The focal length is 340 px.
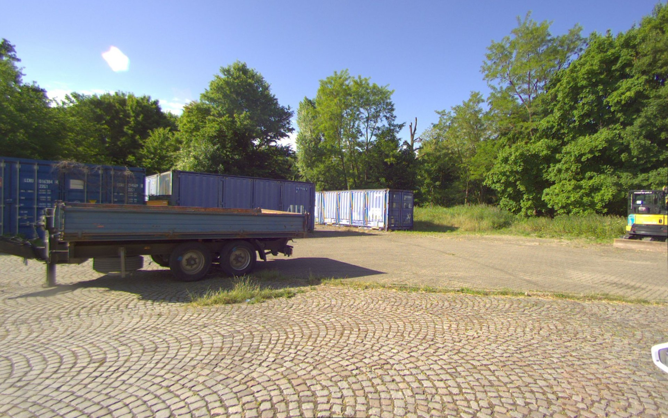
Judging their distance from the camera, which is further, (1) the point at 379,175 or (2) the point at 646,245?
(1) the point at 379,175

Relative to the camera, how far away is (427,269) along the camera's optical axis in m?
8.50

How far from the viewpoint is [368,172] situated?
1475 inches

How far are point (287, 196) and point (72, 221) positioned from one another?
12.1 m

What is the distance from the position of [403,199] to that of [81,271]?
18662mm

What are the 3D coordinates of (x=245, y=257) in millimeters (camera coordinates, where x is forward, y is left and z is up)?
(7555, 2006, -986)

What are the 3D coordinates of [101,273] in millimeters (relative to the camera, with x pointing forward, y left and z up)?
(6776, 4654, -1171)

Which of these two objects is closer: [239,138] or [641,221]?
[641,221]

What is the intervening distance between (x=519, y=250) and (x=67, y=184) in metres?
15.6

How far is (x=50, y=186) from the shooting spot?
1112 cm

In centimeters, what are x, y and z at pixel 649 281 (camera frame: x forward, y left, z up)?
(794, -725, -156)

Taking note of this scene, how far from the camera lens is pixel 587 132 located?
29.3 meters

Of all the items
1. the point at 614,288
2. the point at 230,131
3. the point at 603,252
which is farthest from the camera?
the point at 230,131

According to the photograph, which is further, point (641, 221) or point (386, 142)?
point (386, 142)

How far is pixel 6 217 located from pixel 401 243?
13.0m

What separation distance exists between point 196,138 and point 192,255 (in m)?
26.0

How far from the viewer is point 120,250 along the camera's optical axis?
6.01 metres

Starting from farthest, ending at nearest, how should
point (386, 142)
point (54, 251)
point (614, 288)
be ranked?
point (386, 142) → point (614, 288) → point (54, 251)

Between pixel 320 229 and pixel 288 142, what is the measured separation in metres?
16.0

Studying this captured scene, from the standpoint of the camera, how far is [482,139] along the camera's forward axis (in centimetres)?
3769

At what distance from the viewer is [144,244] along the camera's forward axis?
21.1 feet

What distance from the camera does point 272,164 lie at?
34839mm

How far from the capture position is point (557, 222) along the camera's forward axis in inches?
805
